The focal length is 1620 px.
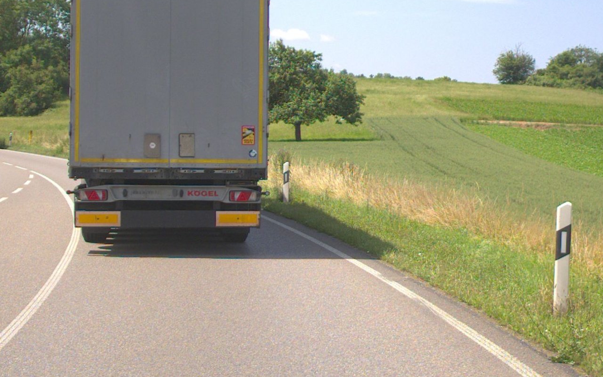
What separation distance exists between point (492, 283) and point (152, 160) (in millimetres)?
5441

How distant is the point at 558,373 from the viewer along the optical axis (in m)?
10.8

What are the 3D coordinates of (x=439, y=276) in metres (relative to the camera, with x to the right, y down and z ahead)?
(1.51, 0.96, 17.67)

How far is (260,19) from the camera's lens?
20193 millimetres

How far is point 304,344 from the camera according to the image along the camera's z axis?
1215 cm

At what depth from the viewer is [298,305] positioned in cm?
1503

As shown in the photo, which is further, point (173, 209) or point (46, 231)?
point (46, 231)

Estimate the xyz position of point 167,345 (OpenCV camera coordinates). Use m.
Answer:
(-0.99, 1.16, 12.03)

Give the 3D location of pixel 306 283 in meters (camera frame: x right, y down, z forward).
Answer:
(0.05, 1.01, 17.31)

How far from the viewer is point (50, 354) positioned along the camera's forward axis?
11625 millimetres

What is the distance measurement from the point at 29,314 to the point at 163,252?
7358 millimetres

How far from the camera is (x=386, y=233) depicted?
79.5 ft

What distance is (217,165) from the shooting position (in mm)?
20292

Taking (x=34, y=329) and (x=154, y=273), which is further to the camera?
(x=154, y=273)

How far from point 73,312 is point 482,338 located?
3.85 meters

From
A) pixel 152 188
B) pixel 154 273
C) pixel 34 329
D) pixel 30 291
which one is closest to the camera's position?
pixel 34 329

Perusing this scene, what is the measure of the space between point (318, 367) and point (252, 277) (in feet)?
22.5

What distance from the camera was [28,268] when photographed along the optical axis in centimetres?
1884

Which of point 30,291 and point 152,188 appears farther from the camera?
point 152,188

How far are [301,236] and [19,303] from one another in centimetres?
1048

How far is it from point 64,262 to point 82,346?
7444mm

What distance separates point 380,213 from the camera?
28.7m

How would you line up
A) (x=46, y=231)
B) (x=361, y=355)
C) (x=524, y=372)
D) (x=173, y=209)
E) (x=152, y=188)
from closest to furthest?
(x=524, y=372) < (x=361, y=355) < (x=173, y=209) < (x=152, y=188) < (x=46, y=231)
